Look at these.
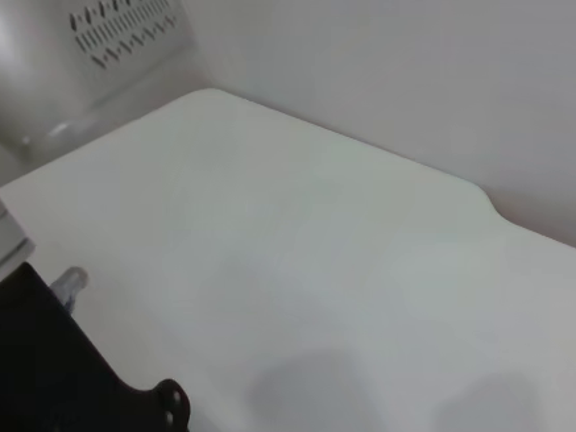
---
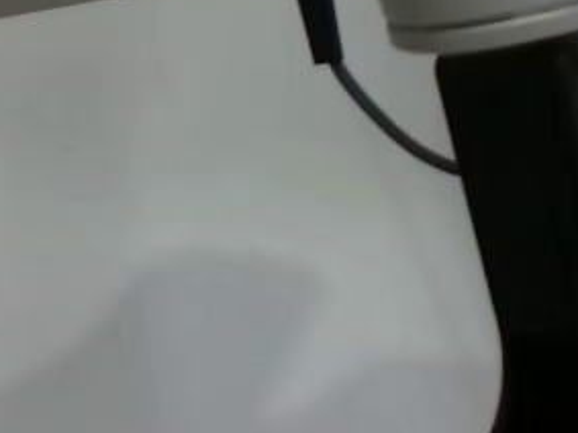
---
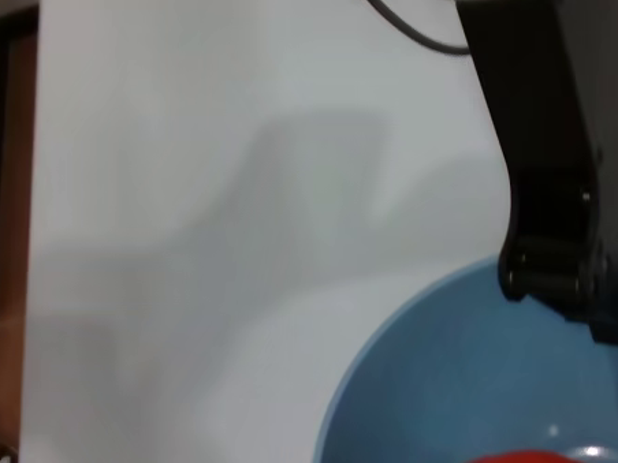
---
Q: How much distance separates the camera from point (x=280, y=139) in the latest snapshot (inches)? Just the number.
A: 18.7
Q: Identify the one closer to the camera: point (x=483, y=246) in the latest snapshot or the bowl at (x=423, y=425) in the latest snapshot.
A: bowl at (x=423, y=425) in the latest snapshot
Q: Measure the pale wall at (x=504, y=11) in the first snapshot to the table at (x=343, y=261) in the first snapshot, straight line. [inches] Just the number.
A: 7.6
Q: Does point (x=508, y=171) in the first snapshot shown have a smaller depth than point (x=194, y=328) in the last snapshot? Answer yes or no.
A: No.
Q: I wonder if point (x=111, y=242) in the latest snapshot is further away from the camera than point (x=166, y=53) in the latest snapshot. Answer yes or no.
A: No.
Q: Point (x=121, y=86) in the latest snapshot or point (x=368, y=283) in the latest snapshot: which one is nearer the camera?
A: point (x=368, y=283) in the latest snapshot
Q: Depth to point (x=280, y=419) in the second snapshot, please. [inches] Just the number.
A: 17.7
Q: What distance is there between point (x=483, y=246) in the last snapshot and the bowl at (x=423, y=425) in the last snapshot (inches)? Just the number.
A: 4.2
